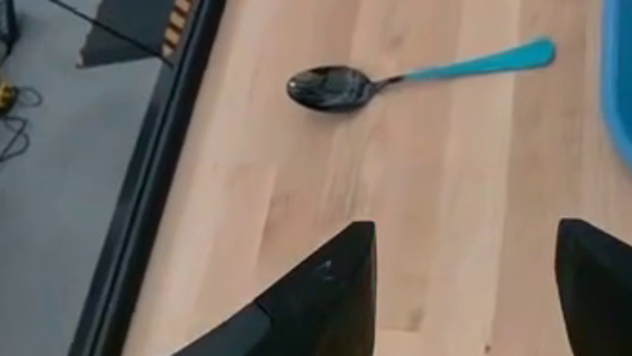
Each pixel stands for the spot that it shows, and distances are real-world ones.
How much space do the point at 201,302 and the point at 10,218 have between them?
1.884 metres

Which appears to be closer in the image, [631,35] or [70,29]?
[631,35]

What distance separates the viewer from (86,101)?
2156 mm

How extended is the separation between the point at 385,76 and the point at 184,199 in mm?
200

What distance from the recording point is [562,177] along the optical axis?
362 millimetres

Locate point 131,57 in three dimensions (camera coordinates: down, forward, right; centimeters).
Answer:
(-39.7, 210.5, -59.4)

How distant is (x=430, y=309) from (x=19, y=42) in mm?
2538

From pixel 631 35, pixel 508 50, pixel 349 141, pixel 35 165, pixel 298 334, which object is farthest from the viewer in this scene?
pixel 35 165

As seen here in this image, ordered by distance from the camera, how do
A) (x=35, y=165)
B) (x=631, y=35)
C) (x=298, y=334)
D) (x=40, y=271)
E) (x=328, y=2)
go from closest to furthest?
(x=298, y=334), (x=631, y=35), (x=328, y=2), (x=40, y=271), (x=35, y=165)

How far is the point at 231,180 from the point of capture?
516 mm

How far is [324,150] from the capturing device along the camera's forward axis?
475 millimetres

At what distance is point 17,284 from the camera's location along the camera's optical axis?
6.581 ft

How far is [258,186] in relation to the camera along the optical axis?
19.66 inches

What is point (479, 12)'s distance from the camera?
43.9cm

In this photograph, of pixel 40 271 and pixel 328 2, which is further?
pixel 40 271

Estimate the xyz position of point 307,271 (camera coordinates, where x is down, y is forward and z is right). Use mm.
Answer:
(13, 85, -1)

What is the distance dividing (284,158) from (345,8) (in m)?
0.138

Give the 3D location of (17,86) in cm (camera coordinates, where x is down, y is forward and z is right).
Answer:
(-34.2, 242.1, -107.9)

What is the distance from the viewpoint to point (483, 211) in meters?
0.385

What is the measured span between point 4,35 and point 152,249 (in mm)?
2368

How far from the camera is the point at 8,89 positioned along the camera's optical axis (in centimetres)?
239.7

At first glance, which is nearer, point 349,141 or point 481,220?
point 481,220
